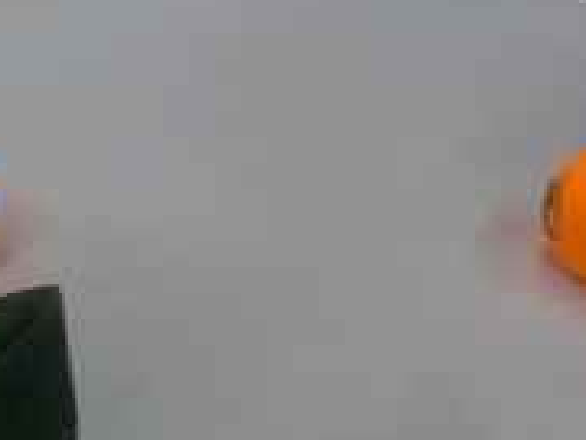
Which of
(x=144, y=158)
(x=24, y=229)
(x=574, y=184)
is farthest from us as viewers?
(x=144, y=158)

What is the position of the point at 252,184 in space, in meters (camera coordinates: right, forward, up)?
(-0.013, 0.239, 0.012)

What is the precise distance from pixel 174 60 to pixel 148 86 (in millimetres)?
24

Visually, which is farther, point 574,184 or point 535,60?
point 535,60

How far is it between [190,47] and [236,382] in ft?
0.611

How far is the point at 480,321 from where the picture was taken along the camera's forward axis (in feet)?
0.636

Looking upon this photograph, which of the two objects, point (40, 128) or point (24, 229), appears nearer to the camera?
point (24, 229)

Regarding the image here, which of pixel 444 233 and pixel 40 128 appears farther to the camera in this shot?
pixel 40 128

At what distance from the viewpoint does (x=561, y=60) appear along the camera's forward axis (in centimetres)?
33.0

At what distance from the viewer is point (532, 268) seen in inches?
8.36

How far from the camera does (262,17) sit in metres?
0.345

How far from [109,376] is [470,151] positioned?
156mm

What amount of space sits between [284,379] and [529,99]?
184 mm

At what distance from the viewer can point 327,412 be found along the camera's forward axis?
16.8 centimetres

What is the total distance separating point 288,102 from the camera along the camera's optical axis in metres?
0.283

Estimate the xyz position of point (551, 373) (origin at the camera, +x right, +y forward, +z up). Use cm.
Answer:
(6.8, 18.0, -4.0)

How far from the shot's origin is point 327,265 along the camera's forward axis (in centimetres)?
20.9

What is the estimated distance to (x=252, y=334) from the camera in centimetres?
18.6

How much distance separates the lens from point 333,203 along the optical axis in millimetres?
233

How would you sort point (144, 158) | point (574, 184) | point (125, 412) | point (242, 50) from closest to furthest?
point (125, 412)
point (574, 184)
point (144, 158)
point (242, 50)

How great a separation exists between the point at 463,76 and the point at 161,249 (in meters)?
0.168

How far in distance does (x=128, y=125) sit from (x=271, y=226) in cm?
7.7

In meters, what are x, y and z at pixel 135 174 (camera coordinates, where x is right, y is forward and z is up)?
(-0.052, 0.240, 0.015)
